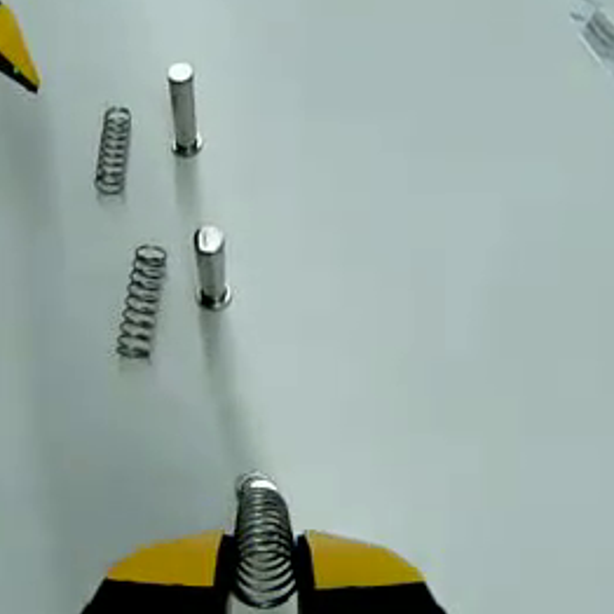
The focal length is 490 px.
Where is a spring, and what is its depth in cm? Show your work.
Position in the image: (151, 261)
Opposite edges: (132, 356), (153, 248)
Span in the image = √((153 − 132)² + (356 − 248)²) = 110 px
Actual span ≈ 5.4 cm
Depth = focal length × actual span / span in the image = 490 × 5.4 / 110 = 24.1 cm
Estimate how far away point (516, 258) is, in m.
0.25
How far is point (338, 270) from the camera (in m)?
0.24
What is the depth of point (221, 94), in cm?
27.8
